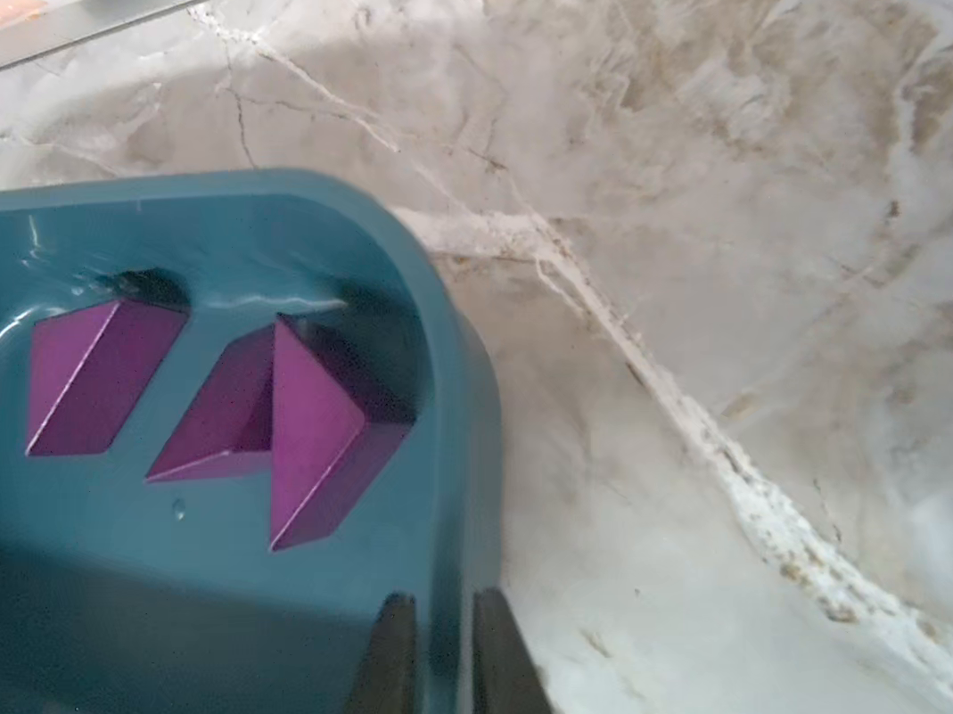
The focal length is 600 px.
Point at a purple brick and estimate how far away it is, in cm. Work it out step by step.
Location: (96, 350)
Edge pixels: (106, 449), (108, 303)
Apparent span = √((108 - 106)² + (449 - 303)²) = 146 px
Real span ≈ 5.2 cm
Distance = focal length × real span / apparent span = 600 × 5.2 / 146 = 21.4 cm
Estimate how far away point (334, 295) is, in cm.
19.1
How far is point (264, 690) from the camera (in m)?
0.176
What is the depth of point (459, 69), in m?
0.198
